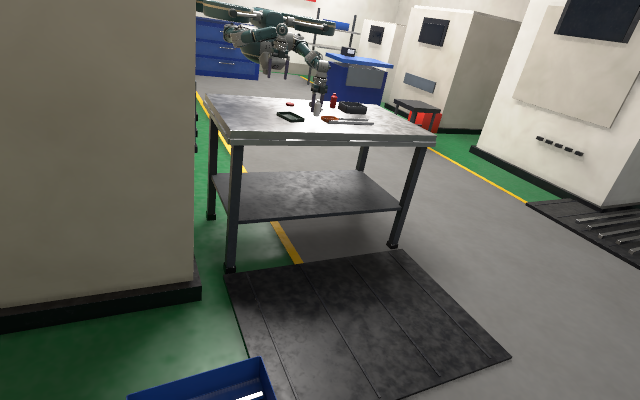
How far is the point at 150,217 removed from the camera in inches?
63.41

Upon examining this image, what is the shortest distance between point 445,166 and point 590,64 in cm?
175.2

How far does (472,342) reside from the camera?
1.89 metres

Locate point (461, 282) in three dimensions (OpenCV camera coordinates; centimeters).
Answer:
(91.3, 53.2, 236.9)

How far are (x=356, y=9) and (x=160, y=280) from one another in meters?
8.88

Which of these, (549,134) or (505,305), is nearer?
(505,305)

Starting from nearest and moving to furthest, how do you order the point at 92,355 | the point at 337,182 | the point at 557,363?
1. the point at 92,355
2. the point at 557,363
3. the point at 337,182

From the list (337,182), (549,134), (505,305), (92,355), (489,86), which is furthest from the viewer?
(489,86)

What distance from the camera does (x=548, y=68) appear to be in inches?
165.46

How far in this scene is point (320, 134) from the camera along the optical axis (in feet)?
6.18

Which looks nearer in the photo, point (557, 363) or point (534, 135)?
point (557, 363)

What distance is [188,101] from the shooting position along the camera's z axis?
1.45 metres

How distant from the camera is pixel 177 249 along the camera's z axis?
68.57 inches

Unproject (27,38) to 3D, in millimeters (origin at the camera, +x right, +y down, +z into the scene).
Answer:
(-925, -511, 1161)

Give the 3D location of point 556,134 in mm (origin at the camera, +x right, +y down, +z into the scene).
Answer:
(2700, -748, 4191)

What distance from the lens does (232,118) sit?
6.057 feet

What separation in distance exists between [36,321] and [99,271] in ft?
1.02

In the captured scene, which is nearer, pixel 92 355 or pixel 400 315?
pixel 92 355

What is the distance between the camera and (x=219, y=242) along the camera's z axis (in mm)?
2354

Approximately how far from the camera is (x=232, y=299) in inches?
74.24

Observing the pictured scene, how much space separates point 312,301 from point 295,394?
0.56 m

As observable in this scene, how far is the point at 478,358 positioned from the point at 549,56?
12.656 ft

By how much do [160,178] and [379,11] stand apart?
30.146 ft
